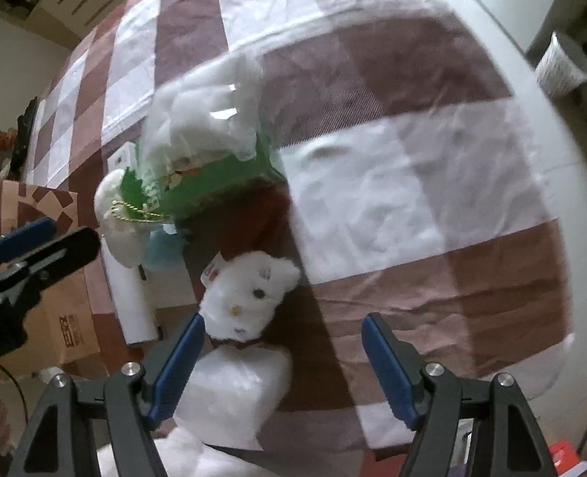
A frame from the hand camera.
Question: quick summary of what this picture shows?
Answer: A gripper with blue and black fingers is over a brown and white checked cloth, with a small white plush toy, a green item with clear plastic on it and some white items grouped on the left.

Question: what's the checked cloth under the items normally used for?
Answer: It's normally used to cover and protect a table.

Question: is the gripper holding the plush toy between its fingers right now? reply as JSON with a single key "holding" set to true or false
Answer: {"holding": false}

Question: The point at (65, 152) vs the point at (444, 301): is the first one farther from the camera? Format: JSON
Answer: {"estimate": true}

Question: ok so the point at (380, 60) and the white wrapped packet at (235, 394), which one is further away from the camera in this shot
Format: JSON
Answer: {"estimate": "point at (380, 60)"}

